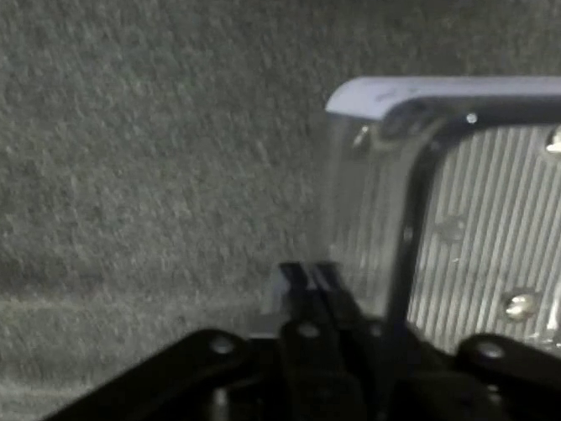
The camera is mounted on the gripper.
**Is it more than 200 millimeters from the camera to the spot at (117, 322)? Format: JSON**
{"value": true}

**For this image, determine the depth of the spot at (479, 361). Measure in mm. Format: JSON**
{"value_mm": 121}

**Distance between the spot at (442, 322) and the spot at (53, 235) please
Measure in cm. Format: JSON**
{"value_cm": 14.6}

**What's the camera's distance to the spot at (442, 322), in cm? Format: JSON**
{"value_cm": 19.5}

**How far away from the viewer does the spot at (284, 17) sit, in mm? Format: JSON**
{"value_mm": 214}

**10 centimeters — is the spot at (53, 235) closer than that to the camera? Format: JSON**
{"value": false}

